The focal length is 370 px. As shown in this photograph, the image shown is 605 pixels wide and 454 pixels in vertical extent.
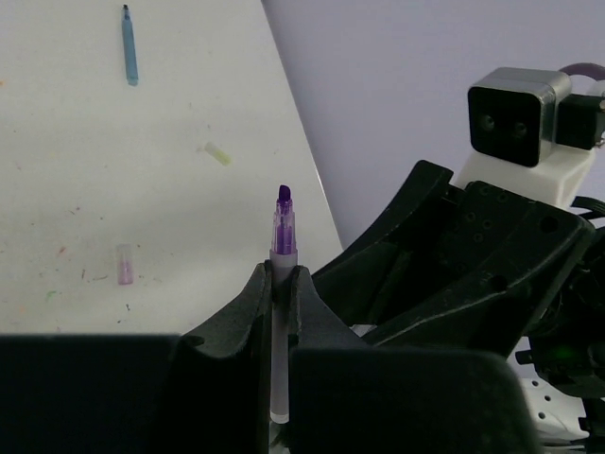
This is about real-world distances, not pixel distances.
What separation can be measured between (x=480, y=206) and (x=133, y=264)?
0.32 meters

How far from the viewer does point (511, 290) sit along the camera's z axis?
150 millimetres

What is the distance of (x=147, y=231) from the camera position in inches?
15.49

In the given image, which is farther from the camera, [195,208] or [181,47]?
[181,47]

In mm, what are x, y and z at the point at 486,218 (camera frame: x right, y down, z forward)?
(92, -5, 182)

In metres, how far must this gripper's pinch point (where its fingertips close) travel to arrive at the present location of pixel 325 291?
0.04

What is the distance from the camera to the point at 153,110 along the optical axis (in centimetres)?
44.0

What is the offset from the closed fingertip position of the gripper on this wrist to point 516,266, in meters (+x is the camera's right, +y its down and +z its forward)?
(0.095, -0.002, 0.003)

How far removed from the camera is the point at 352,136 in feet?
2.48

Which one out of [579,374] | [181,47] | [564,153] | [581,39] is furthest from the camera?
[581,39]

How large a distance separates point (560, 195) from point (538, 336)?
12.9cm

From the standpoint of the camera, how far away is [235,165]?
1.771ft

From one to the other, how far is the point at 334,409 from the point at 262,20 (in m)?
0.81

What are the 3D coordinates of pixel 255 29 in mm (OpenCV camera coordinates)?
(-85, -374, 688)

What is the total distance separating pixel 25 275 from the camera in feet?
0.96

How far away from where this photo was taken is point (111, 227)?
1.184 feet

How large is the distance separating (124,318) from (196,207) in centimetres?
16.0

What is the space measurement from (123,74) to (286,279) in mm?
402

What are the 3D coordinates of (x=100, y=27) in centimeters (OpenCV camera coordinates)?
(-22.4, -22.5, 40.8)

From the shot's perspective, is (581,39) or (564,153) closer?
(564,153)

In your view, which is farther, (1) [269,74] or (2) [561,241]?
(1) [269,74]

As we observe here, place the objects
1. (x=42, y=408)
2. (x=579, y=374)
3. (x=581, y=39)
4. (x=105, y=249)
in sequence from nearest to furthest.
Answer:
1. (x=42, y=408)
2. (x=579, y=374)
3. (x=105, y=249)
4. (x=581, y=39)

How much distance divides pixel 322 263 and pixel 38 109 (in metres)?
0.47

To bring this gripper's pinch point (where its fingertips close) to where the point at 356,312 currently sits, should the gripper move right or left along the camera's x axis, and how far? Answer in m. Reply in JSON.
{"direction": "right", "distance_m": 0.036}

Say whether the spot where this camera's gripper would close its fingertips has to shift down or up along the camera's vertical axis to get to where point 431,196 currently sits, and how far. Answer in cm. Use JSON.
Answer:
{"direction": "up", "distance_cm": 3.5}

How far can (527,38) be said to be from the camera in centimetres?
58.0

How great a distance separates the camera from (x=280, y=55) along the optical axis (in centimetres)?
80.1
